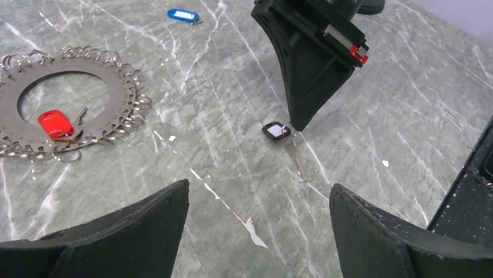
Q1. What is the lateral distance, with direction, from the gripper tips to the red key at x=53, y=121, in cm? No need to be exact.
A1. Around 21 centimetres to the left.

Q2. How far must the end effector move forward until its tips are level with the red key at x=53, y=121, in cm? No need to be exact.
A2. Approx. 12 centimetres.

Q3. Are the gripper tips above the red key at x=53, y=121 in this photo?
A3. No.

